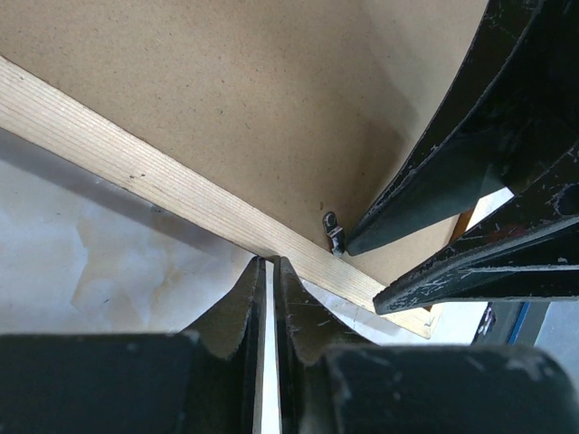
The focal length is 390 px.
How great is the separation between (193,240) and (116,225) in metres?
0.030

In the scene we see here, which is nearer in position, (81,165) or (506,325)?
(81,165)

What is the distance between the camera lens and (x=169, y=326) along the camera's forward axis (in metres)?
0.149

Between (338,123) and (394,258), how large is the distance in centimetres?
8.3

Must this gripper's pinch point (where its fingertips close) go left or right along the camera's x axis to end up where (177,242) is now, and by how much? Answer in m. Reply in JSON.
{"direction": "left", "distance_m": 0.034}

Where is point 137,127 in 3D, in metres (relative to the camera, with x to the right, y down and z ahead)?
(-0.045, -0.027, 0.113)

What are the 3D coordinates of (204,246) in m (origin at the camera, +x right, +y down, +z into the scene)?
(-0.033, 0.011, 0.152)

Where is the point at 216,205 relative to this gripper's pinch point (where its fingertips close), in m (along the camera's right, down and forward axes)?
(-0.016, -0.023, -0.021)

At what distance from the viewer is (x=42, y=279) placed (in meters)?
0.118

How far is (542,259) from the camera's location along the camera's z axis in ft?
0.451

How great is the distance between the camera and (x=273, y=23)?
136mm

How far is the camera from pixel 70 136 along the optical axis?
9.8 cm

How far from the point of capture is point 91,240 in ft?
0.409

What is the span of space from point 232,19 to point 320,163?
0.064 meters

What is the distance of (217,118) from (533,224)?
10.2cm

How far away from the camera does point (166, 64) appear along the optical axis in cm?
11.5

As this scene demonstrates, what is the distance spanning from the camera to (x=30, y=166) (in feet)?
0.360

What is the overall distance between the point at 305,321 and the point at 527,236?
0.077 meters

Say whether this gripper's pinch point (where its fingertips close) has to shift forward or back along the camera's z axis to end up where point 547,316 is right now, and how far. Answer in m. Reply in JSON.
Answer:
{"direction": "forward", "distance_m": 0.253}

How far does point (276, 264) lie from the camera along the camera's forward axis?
5.54 inches

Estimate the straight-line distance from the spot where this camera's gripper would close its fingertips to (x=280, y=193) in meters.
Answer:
0.029

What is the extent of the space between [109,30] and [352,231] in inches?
4.72

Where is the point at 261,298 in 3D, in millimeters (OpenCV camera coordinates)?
(-7, 22, 103)

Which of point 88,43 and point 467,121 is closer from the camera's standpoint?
point 88,43

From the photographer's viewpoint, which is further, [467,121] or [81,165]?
[467,121]

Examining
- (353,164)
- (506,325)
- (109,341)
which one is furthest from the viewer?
(506,325)

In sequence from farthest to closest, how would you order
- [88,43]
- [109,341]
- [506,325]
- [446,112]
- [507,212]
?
[506,325] > [446,112] > [507,212] > [88,43] > [109,341]
